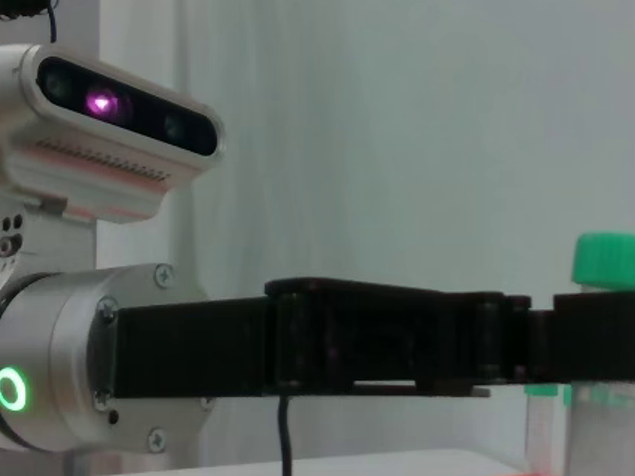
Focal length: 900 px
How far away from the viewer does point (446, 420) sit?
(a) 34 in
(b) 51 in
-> (a) 34 in
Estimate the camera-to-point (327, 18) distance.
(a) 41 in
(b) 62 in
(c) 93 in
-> (a) 41 in
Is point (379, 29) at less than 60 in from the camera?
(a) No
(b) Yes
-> (b) Yes
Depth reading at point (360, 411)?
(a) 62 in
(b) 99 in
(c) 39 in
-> (c) 39 in
